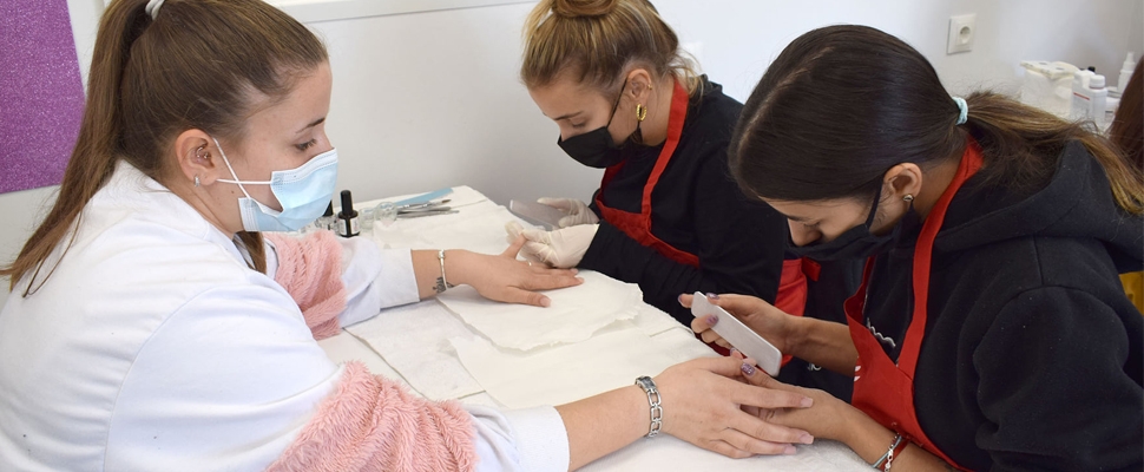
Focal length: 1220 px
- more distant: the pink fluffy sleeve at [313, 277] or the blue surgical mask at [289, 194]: the pink fluffy sleeve
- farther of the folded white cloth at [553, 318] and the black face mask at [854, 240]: the folded white cloth
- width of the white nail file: 0.03 meters
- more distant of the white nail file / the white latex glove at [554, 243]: the white latex glove
